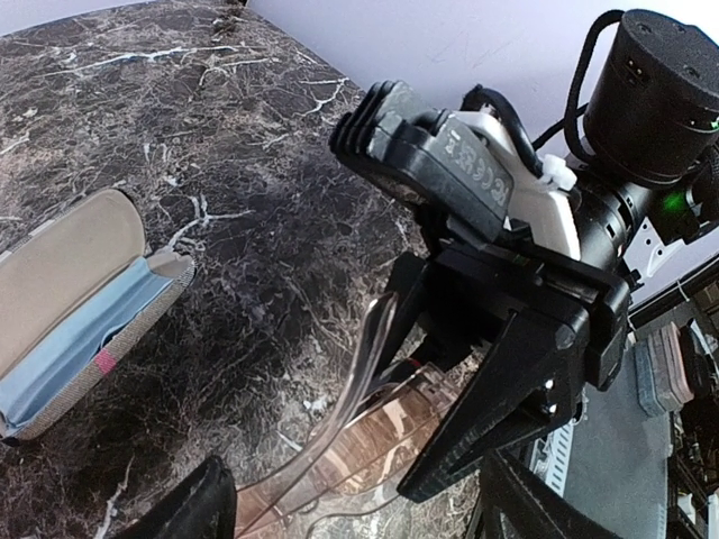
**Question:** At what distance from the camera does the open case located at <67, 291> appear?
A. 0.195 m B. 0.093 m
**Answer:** A.

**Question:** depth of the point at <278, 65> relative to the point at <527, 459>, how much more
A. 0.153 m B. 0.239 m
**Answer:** A.

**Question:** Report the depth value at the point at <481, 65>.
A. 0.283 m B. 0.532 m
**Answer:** B.

